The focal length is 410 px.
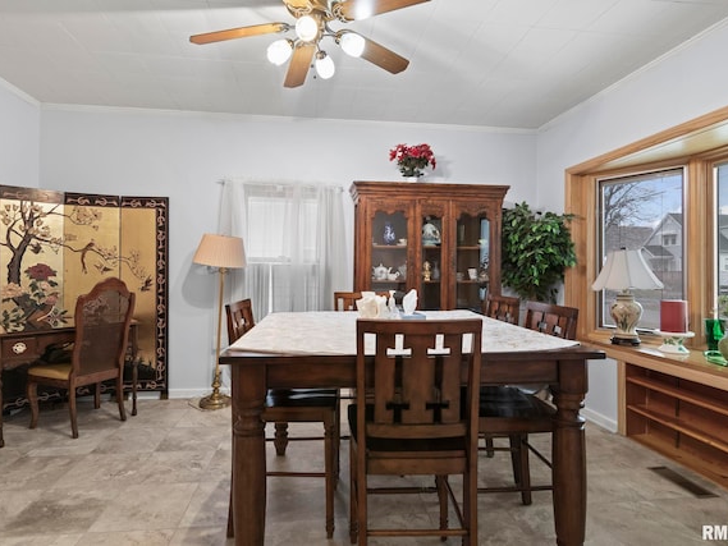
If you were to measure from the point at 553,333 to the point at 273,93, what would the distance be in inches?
106

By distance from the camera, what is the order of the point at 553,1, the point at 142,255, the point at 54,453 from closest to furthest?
the point at 553,1, the point at 54,453, the point at 142,255

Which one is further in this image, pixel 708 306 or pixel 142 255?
pixel 142 255

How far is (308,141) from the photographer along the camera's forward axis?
3803 millimetres

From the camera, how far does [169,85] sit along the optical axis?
3091 millimetres

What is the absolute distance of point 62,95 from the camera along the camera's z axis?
3282 millimetres

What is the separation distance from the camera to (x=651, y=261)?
10.5 feet

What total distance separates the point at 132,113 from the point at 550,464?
4.03 meters

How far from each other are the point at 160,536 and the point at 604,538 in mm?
1936

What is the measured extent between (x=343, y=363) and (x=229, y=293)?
2454mm

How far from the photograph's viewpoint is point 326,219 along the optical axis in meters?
3.77

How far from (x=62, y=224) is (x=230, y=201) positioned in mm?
1339

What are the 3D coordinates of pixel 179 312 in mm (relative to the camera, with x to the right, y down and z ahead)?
(-1670, 358, 3656)

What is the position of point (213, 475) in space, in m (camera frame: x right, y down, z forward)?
(-0.86, 1.14, 2.29)

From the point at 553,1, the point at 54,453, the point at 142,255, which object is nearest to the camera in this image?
the point at 553,1

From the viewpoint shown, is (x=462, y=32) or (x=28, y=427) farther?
(x=28, y=427)

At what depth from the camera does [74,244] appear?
3.31m

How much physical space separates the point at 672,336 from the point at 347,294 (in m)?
2.23

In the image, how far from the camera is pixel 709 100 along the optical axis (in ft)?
7.85

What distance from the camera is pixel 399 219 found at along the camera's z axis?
3.56 meters

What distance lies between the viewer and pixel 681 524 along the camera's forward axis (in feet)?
6.28

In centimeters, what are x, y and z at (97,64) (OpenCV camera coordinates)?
(-184, -144, 278)

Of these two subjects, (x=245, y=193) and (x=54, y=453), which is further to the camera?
(x=245, y=193)
